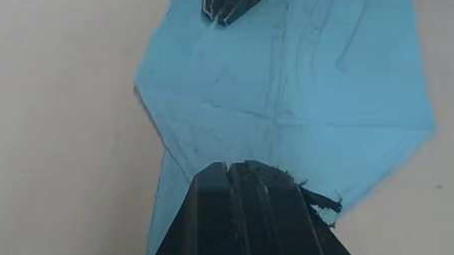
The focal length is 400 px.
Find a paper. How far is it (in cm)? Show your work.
Location: (309, 88)
Edges: (142, 98), (424, 83)
Apparent size = √((424 - 142)² + (98 - 83)²) = 282 px
Real size ≈ 8.2 cm
Distance from the camera = focal length × real size / apparent size = 400 × 8.2 / 282 = 11.6 cm
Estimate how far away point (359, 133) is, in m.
0.10
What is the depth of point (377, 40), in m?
0.12
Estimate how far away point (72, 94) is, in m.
0.12
